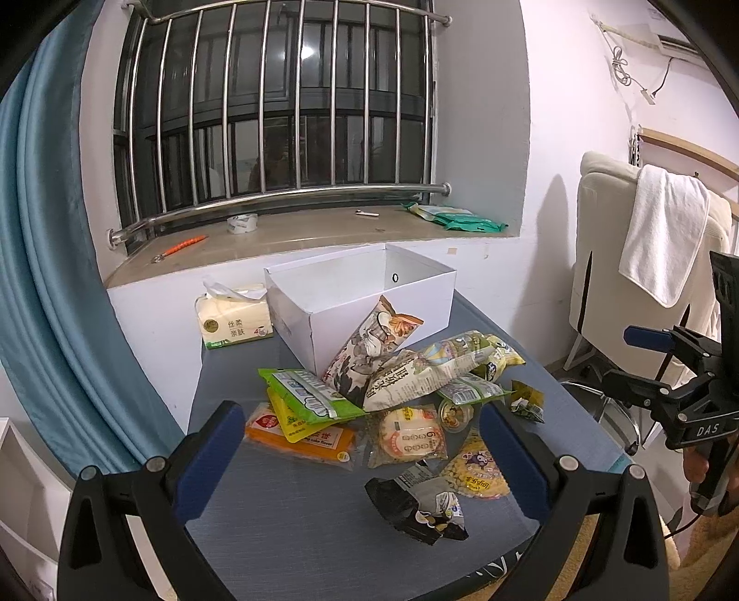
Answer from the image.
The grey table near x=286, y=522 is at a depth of 23 centimetres.
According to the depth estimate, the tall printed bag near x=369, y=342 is 36 centimetres from the camera.
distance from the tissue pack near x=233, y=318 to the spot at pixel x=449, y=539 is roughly 46 centimetres
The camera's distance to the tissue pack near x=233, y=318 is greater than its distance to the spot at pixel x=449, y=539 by 25 centimetres.
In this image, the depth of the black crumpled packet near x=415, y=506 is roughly 20 centimetres.
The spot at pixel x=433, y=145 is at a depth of 108 centimetres.
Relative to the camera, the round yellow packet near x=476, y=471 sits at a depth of 26 centimetres.
